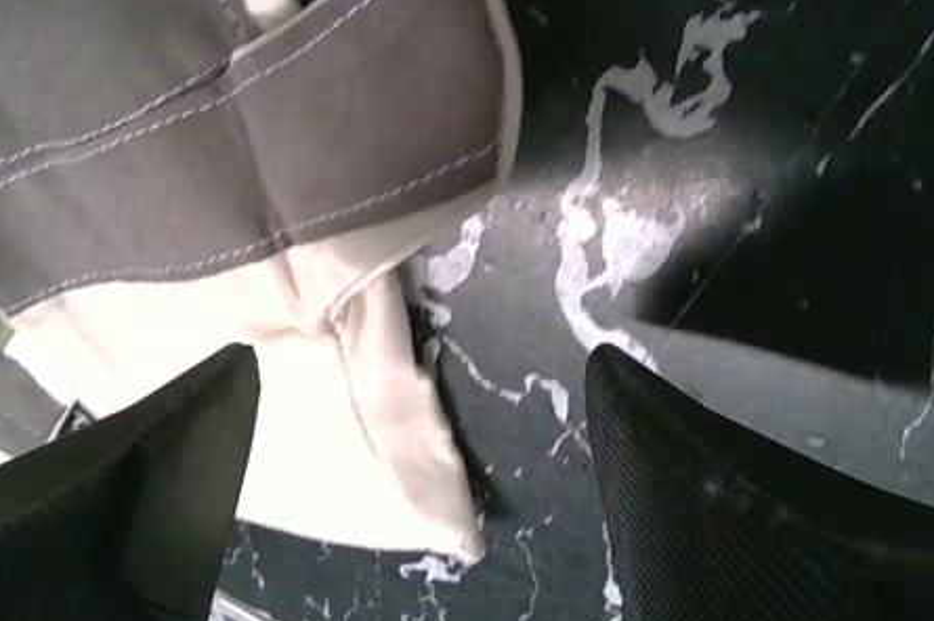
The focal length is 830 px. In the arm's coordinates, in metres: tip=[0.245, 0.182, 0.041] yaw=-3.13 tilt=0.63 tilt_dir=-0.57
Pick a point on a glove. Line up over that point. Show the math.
Glove: at (87, 162)
Where the gripper would land: (498, 287)
Offset right in the picture ≈ -0.091 m
Offset up in the picture ≈ 0.017 m
Picture right, in the arm's axes = (cos(yaw), sin(yaw)) = (cos(-3.13), sin(-3.13)) = (-1.000, -0.012)
Picture up, in the arm's axes = (-sin(yaw), cos(yaw)) = (0.012, -1.000)
Move = offset right · picture right + offset up · picture up = -0.091 · (-1.000, -0.012) + 0.017 · (0.012, -1.000) = (0.091, -0.016) m
Target = tip + move = (0.245, 0.182) + (0.091, -0.016) = (0.336, 0.166) m
Distance to move = √(0.091² + (-0.016)²) = 0.092 m
Already lined up (within 0.02 m)? 0.092 ≥ 0.02, so no
